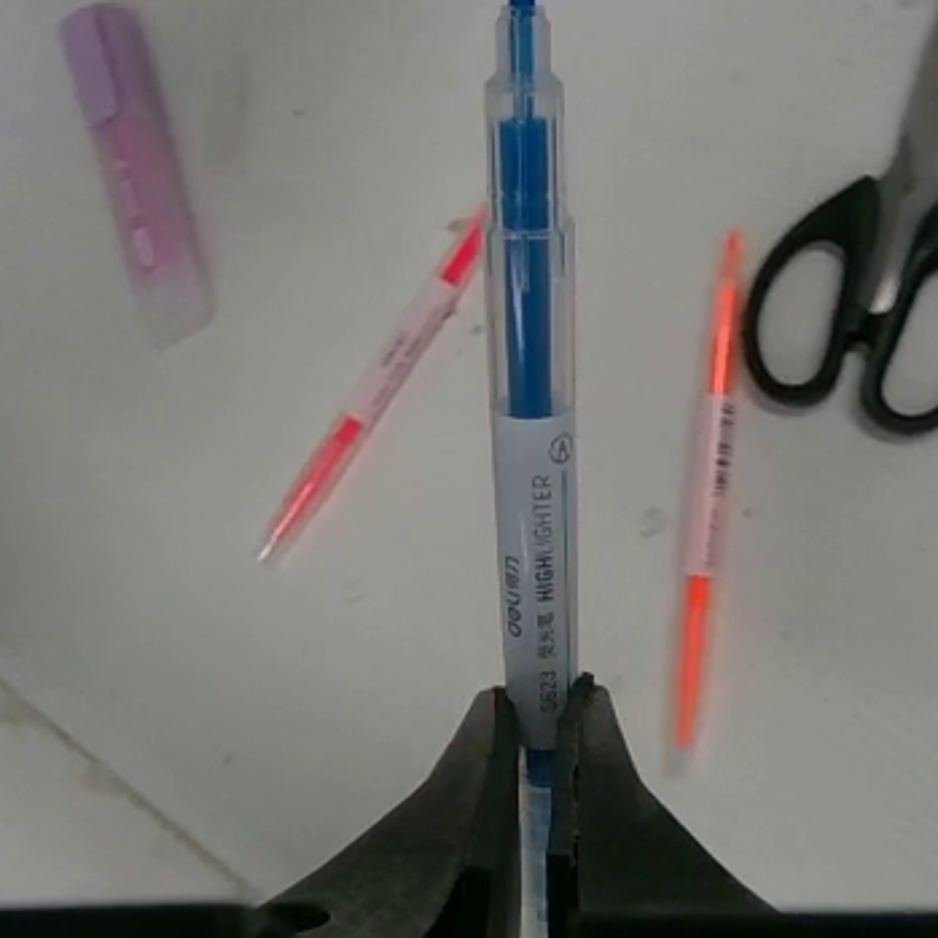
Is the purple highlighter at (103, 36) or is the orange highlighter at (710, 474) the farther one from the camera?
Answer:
the purple highlighter
